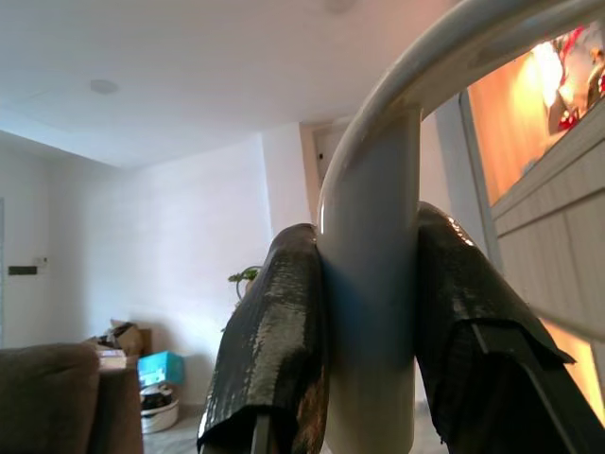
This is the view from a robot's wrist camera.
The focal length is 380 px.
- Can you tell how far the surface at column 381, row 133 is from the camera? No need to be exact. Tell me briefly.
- Somewhere near 0.07 m.
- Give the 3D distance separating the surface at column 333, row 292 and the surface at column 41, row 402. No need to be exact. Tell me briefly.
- Straight line: 1.01 m.
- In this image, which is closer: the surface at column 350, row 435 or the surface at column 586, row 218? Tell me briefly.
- The surface at column 350, row 435 sits closer.
